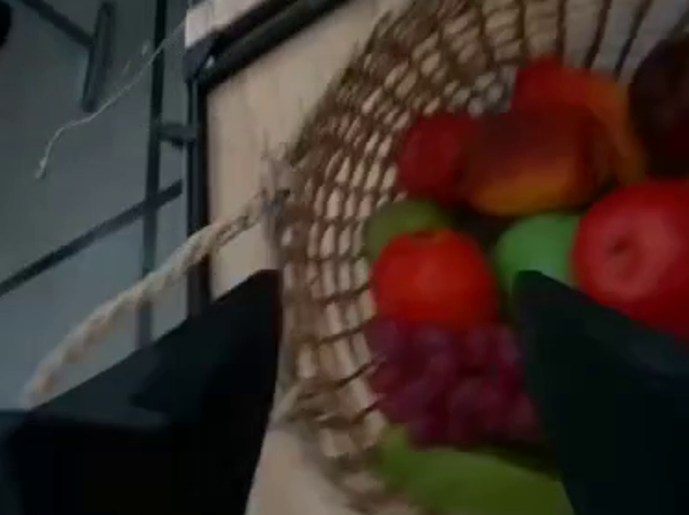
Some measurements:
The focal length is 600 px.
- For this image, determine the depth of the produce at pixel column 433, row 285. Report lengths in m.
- Approximately 0.321 meters
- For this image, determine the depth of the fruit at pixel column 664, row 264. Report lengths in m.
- Approximately 0.267 meters
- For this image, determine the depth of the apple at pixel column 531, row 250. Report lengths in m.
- Approximately 0.332 meters
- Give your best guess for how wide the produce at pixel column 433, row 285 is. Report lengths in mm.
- Approximately 68 millimeters
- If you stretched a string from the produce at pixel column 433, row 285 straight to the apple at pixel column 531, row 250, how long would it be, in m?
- Approximately 0.060 meters
